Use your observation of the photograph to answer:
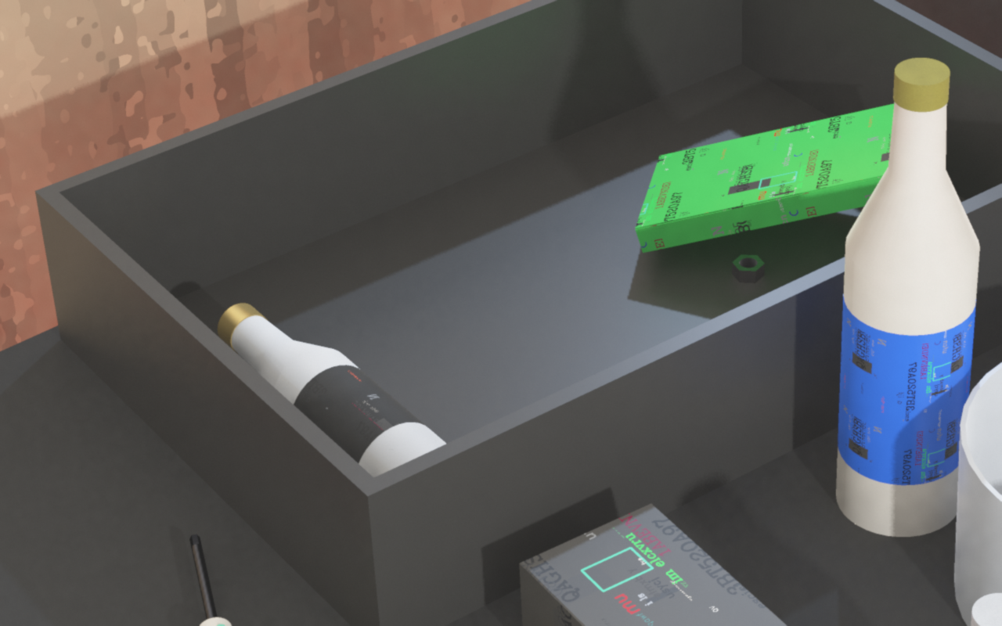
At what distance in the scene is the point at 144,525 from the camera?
5.353ft

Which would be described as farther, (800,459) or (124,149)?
(124,149)

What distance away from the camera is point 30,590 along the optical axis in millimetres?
1586

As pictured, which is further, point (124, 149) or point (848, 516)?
point (124, 149)

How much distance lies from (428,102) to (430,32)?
298mm

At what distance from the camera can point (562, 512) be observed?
1560 mm

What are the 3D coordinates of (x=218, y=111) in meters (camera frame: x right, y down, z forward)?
(-0.221, -0.157, 2.060)

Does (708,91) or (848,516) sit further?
(708,91)

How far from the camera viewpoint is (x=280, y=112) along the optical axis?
1803mm

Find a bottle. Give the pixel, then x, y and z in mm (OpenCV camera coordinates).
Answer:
(907, 325), at (231, 7, 1501)

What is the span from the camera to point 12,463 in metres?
1.688

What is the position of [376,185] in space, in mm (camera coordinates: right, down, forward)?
(-89, -91, 1887)

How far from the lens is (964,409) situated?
4.933ft

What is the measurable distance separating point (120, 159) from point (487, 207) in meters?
0.285

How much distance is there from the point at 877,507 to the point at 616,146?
469mm

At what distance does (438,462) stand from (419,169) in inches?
18.35

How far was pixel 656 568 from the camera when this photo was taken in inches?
58.22

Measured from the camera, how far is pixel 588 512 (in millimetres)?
1574
